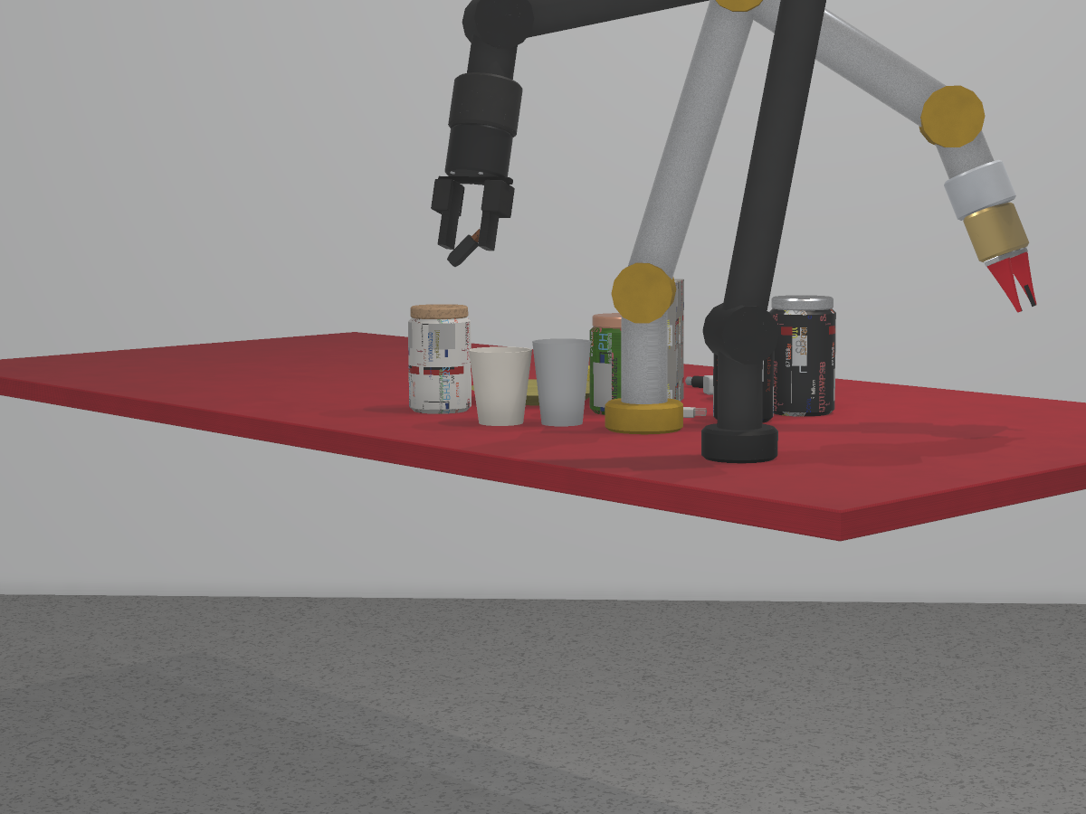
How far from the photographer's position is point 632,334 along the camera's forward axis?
2382 mm

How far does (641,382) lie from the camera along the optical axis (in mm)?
2385

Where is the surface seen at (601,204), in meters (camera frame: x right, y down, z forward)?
(0.150, -0.518, 4.995)

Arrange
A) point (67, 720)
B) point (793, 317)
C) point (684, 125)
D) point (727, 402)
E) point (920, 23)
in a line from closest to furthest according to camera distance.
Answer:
point (727, 402), point (684, 125), point (793, 317), point (67, 720), point (920, 23)

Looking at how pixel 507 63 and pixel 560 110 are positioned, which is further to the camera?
pixel 560 110

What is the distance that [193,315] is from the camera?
5100mm

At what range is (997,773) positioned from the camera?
364.8 centimetres

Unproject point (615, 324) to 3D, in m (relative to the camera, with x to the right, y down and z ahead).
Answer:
(0.095, -0.108, 2.535)

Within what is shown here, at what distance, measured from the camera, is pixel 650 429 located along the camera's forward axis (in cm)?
237.1

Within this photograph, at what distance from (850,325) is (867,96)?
1.903 feet

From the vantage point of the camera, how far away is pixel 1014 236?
2.328 metres

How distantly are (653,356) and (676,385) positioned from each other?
271 millimetres

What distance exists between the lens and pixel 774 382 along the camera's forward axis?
8.350 ft

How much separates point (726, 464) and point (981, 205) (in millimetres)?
474

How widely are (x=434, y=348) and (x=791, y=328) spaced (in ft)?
1.530

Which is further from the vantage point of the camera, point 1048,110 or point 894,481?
point 1048,110

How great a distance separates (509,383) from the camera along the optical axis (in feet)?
8.029
